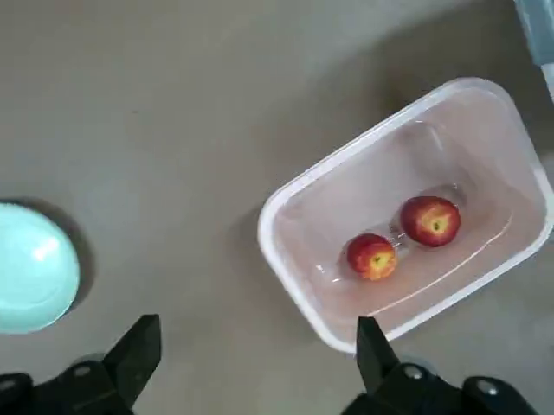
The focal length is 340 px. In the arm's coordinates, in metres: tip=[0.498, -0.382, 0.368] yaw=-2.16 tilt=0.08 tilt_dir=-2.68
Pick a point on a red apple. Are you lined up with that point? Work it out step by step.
Red apple: pixel (429, 218)
Where the gripper would land: (259, 223)
Gap right in the image ≈ 0.245 m
Gap up in the image ≈ -0.016 m
Image right, in the arm's axes = (cos(yaw), sin(yaw)) = (cos(-2.16), sin(-2.16)) = (-0.556, -0.831)
Image up, in the arm's axes = (-sin(yaw), cos(yaw)) = (0.831, -0.556)
Move = gap right * image right + gap up * image up = 0.245 * (-0.556, -0.831) + (-0.016) * (0.831, -0.556) = (-0.150, -0.195) m
Target = tip + move = (0.498, -0.382) + (-0.150, -0.195) = (0.348, -0.577) m
Length of the move = sqrt((-0.150)^2 + (-0.195)^2) = 0.246 m
Lined up (within 0.02 m)? 0.246 >= 0.02, so no
